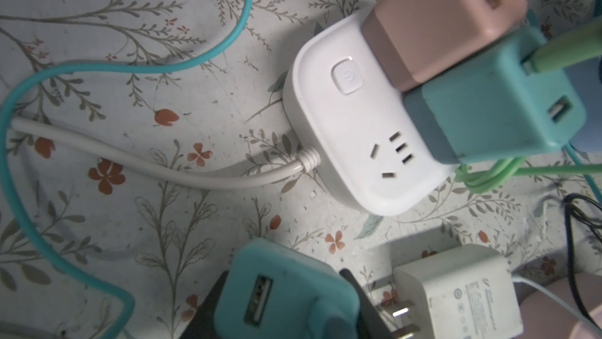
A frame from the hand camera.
1. An arrow drawn on the photo from the white charger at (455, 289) to the teal plug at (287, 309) points which way horizontally, right or left?
left
2. Should a stitched panorama frame go on the right or left edge to reveal more space on the white charger's side of the gripper?
right
3. If the white charger were put where the teal plug is and the teal plug where the white charger is, would the teal plug be moving toward the camera?
no
4. To stretch a string straight from the camera to one object, which needs the shorter string, the teal plug or the white charger?
the teal plug
